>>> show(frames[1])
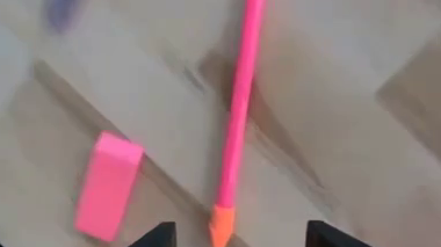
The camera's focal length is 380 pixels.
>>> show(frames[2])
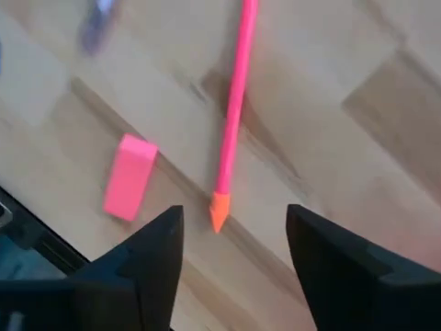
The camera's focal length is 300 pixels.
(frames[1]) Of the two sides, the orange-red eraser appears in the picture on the left.
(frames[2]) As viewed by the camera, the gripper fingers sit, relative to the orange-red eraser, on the right.
